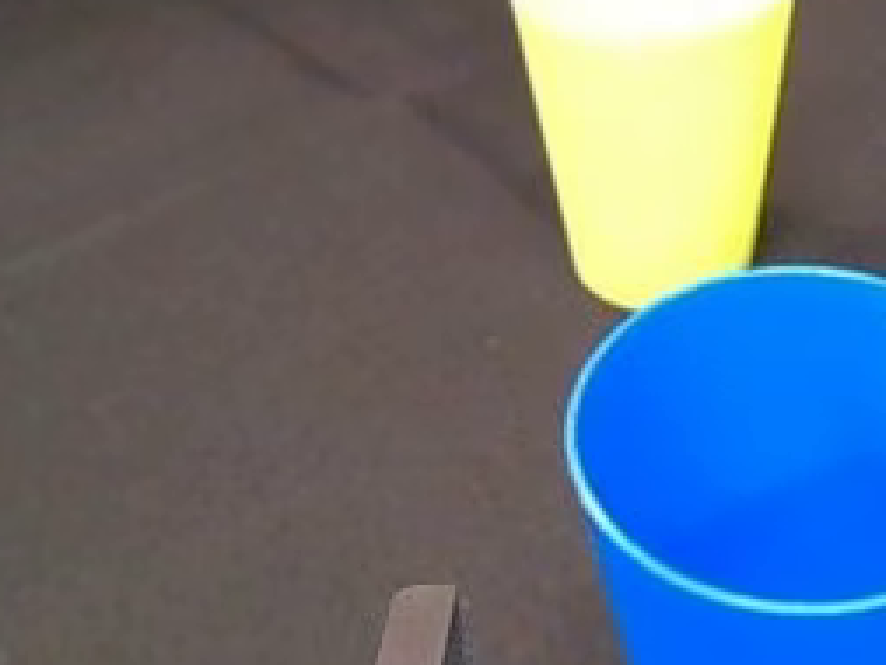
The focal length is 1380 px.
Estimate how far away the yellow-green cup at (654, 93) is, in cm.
30.1
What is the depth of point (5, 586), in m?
0.270
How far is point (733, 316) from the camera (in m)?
0.216
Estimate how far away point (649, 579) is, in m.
0.171
